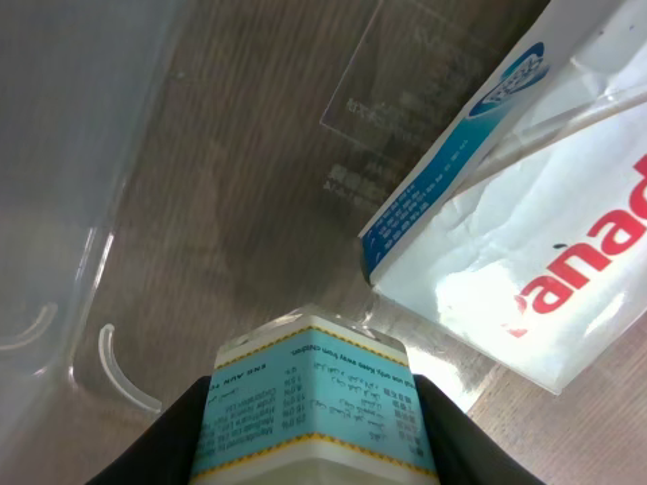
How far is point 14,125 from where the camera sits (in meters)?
0.092

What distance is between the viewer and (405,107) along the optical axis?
0.304 feet

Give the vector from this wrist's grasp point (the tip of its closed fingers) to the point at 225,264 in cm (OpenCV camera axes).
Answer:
(-2.2, -2.9, 1.3)

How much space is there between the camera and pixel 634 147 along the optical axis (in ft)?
0.201

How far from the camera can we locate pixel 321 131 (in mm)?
95

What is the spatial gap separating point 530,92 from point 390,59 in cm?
3.5

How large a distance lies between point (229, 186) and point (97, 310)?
0.050m

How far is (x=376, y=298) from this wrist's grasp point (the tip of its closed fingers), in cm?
3.1

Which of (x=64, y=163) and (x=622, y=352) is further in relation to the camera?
(x=622, y=352)

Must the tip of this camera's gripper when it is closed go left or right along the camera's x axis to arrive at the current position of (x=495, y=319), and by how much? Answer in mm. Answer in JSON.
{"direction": "right", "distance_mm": 31}

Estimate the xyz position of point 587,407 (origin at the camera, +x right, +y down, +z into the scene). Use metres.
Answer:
(0.080, 0.050, 0.133)

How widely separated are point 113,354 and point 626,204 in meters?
0.121

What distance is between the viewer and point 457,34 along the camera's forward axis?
0.287 feet

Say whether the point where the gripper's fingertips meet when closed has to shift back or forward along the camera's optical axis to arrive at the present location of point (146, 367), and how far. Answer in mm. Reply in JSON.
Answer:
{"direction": "forward", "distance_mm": 25}

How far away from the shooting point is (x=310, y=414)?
6.7 cm

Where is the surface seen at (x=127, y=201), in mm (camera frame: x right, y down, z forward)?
(-45, -9, 100)

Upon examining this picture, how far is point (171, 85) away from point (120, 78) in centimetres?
1.0

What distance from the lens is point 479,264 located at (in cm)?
7.0

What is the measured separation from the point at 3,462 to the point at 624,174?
17.9 centimetres

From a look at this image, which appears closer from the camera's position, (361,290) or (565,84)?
(565,84)

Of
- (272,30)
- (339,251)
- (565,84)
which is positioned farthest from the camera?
(339,251)

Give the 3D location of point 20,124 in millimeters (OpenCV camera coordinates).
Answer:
(-65, -25, 92)

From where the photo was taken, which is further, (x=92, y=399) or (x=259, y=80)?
(x=92, y=399)

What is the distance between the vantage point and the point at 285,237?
10.5cm

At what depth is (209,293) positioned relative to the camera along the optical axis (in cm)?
11.1

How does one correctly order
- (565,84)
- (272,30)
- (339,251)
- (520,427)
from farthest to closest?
1. (520,427)
2. (339,251)
3. (272,30)
4. (565,84)
